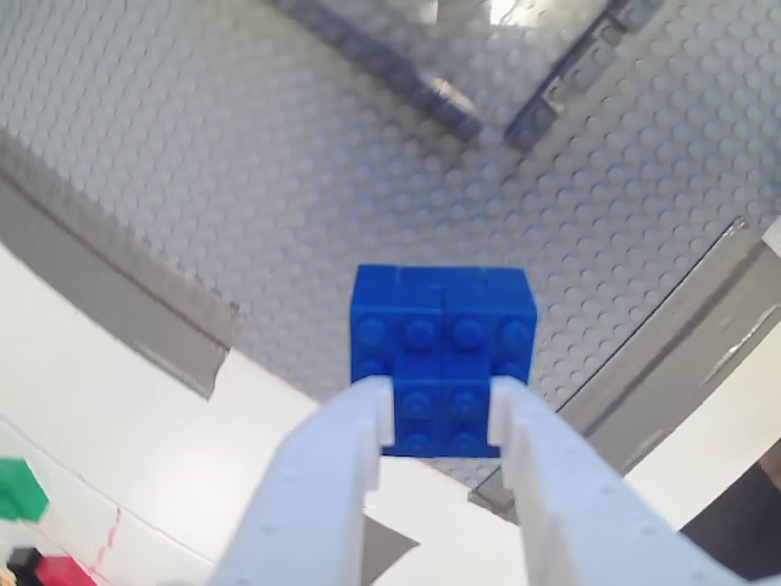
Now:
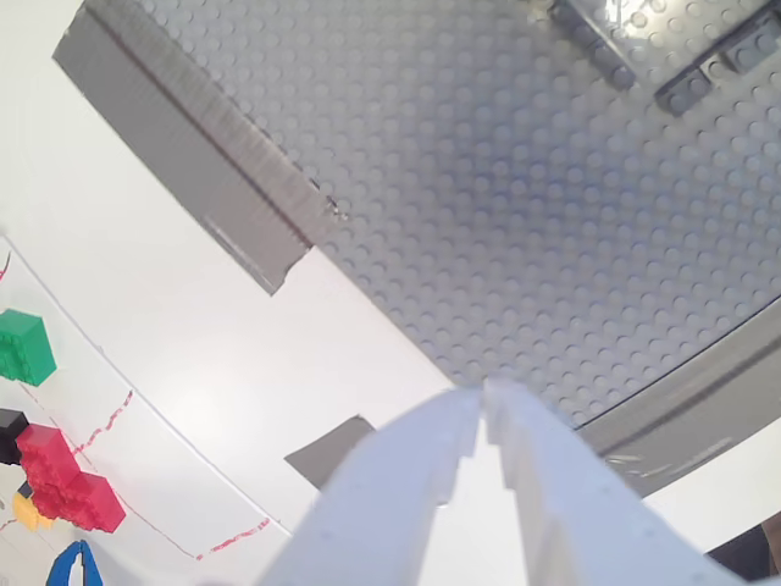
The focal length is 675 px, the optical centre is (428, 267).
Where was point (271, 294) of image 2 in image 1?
[207, 398]
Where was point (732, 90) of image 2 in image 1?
[579, 110]
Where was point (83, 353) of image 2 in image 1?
[66, 482]
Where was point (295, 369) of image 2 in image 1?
[249, 460]
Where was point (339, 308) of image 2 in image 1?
[270, 398]
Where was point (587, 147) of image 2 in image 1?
[450, 201]
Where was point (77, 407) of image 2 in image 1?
[75, 530]
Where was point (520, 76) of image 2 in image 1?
[370, 152]
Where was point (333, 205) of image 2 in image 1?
[237, 308]
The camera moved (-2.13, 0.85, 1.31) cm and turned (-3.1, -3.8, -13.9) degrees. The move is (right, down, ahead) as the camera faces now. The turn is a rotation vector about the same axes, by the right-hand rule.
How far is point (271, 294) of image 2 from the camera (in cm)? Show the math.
Same point in image 1: (207, 398)
Lens distortion: too large to triangulate
Estimated depth ≈ 24.8 cm
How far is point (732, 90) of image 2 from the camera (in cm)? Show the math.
Same point in image 1: (579, 110)
Lens distortion: too large to triangulate
Estimated depth ≈ 17.4 cm
